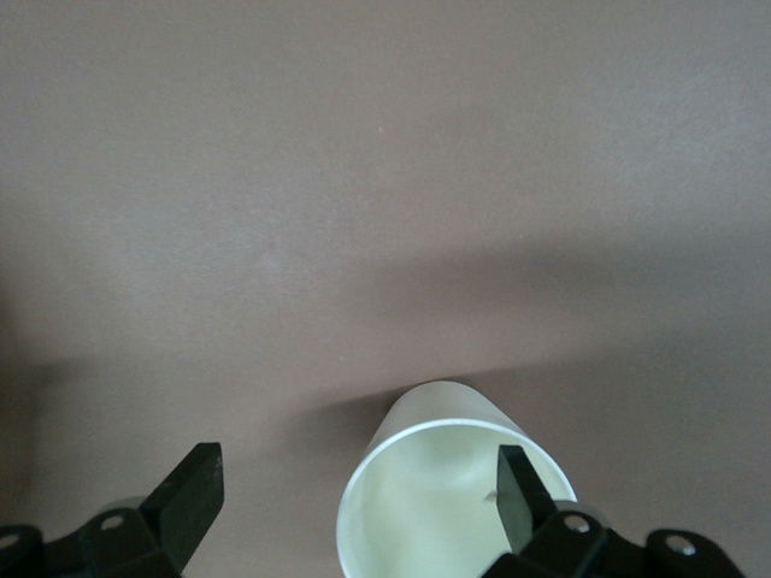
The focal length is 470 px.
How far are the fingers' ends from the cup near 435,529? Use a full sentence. The cup near 435,529 sits 6.0 cm from the gripper's fingertips.
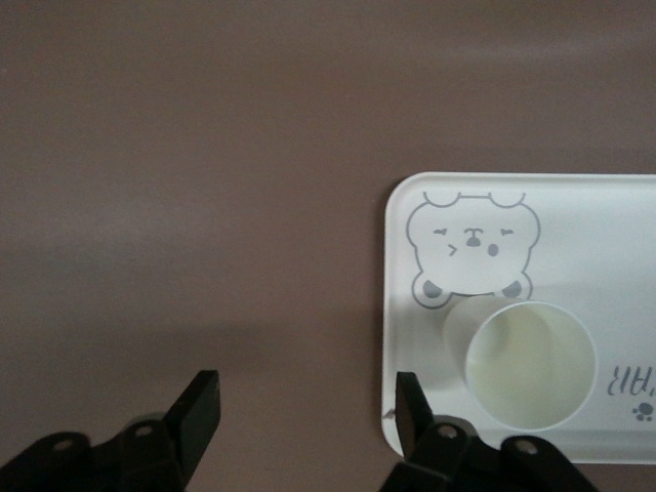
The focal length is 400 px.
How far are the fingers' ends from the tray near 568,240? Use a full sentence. The tray near 568,240 sits 24.9 cm from the gripper's fingertips.
